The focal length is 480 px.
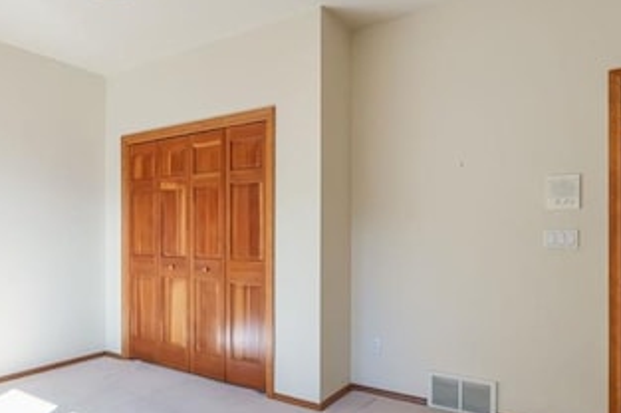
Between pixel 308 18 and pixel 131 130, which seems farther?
pixel 131 130

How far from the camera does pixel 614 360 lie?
3182 millimetres

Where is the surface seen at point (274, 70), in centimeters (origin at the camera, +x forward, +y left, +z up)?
(360, 31, 99)

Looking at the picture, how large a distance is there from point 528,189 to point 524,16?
1082 millimetres

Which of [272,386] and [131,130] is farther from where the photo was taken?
[131,130]

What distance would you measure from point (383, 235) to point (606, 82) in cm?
154

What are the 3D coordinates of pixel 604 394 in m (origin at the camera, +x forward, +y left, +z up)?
(3.20, -1.59, -1.08)

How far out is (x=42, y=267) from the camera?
12.3 feet

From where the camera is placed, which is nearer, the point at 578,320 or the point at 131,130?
the point at 578,320

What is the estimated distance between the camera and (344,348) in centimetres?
373

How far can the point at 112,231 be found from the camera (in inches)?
174

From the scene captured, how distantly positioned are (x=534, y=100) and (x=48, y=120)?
3.66m

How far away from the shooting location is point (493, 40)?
140 inches

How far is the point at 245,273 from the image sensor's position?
3.70 meters

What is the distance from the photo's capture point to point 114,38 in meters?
3.61

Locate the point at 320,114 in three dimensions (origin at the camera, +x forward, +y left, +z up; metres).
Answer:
(3.43, -0.01, 0.63)

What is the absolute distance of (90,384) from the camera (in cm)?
345

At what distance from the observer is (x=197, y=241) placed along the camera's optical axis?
12.9 feet

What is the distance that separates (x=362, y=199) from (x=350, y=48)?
3.82 feet

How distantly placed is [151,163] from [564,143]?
303 cm

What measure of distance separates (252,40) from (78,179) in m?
2.02
